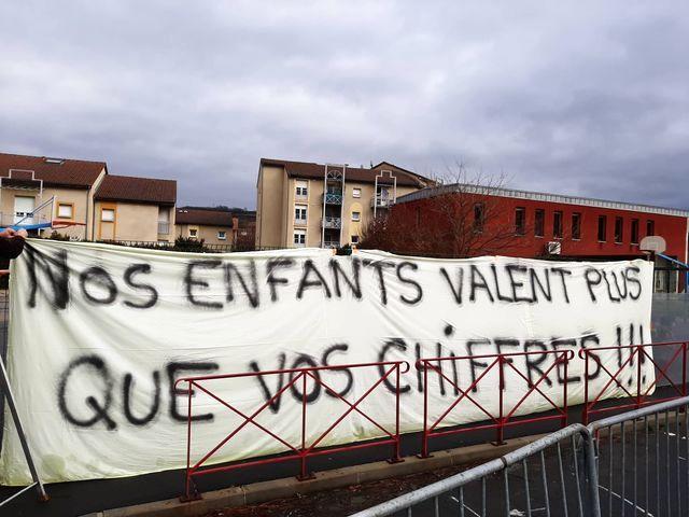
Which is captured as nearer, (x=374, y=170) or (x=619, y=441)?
(x=619, y=441)

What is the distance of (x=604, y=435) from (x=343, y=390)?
3.82 meters

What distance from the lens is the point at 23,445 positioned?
162 inches

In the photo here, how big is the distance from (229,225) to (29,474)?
6866 cm

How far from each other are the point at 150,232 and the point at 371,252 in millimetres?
40950

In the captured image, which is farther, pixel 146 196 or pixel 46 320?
pixel 146 196

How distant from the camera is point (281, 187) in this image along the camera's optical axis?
55844 mm

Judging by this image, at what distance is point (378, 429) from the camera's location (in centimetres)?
596

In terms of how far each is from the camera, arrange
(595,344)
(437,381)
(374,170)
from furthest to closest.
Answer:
(374,170)
(595,344)
(437,381)

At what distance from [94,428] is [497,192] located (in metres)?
29.9

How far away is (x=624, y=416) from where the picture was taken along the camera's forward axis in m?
3.22

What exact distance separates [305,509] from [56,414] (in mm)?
2510

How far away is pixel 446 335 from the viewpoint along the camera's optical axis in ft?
21.7

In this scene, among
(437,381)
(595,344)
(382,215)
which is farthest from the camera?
(382,215)

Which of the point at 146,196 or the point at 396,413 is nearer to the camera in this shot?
the point at 396,413

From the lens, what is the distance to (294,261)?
18.7 ft

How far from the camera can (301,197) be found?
52.7m

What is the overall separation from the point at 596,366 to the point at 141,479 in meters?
6.90

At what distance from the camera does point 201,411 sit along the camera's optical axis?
507cm

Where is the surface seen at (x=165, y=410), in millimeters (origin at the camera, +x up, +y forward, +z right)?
(-1566, 4934, -1842)

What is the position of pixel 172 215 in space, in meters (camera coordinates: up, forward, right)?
(3.96, 44.75, -16.01)

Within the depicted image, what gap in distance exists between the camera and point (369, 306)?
239 inches

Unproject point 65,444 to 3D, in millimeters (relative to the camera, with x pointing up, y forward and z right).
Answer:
(-1764, 4559, -2653)
